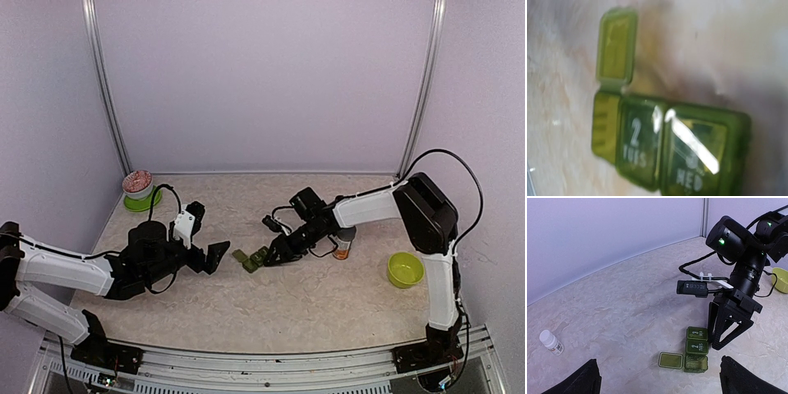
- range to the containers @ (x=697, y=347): 235 millimetres
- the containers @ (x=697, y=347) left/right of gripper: right
